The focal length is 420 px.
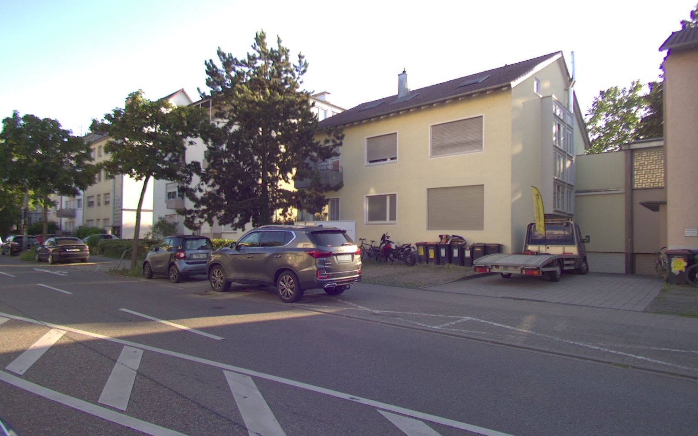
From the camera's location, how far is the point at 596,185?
85.1 feet

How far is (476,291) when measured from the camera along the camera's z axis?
11.7m

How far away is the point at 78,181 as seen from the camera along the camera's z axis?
2482 centimetres

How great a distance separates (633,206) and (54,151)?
3555 centimetres

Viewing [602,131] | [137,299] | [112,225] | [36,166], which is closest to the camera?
[137,299]

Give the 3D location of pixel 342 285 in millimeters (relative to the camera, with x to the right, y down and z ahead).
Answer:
(-158, 1568, 9908)

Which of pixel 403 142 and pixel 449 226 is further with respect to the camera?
pixel 403 142

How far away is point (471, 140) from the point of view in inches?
762

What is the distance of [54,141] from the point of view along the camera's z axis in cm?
2386

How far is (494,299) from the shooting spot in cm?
1038

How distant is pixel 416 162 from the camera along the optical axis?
21.0 meters

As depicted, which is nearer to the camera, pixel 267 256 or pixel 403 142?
pixel 267 256

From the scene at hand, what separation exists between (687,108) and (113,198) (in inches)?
1882

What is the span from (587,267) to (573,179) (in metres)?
8.27

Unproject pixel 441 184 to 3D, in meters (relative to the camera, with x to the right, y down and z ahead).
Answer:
(4.41, -1.57, 20.07)

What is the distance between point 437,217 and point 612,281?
7977mm

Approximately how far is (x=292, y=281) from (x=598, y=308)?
21.8 feet

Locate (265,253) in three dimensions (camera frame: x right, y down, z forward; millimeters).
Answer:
(-2068, 856, 10414)

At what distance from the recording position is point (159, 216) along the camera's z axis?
38.9 meters

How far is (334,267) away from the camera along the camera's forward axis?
9.64m

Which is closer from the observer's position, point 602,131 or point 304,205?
point 304,205

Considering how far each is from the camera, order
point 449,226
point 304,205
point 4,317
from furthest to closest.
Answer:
point 304,205 > point 449,226 > point 4,317

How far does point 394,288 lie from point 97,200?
47.3m
